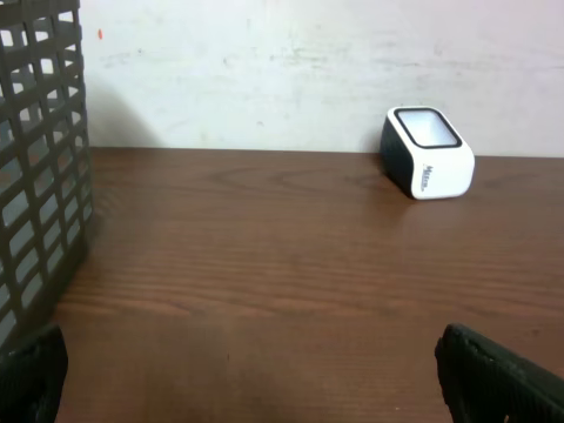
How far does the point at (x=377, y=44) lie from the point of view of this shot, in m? 0.547
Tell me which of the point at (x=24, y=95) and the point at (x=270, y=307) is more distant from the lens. point at (x=270, y=307)
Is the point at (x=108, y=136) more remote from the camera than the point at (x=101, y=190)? Yep.
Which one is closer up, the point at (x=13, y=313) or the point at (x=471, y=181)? point at (x=13, y=313)
